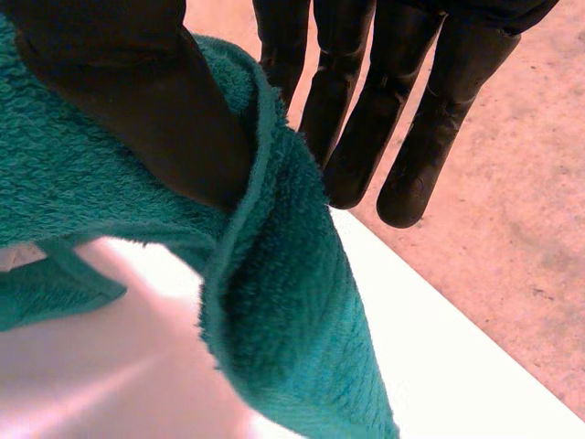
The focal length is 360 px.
A string stretched from the spot at pixel <475, 310> to the spot at pixel <500, 336> would measure 5.4 cm.
The spot at pixel <500, 336> appears at a camera distance of 58.1 cm.
Seen from the camera, the spot at pixel <475, 310> lies at a depth of 59.3 cm.
The distance from the camera to the spot at pixel <432, 206> comes out to 60.0 cm.
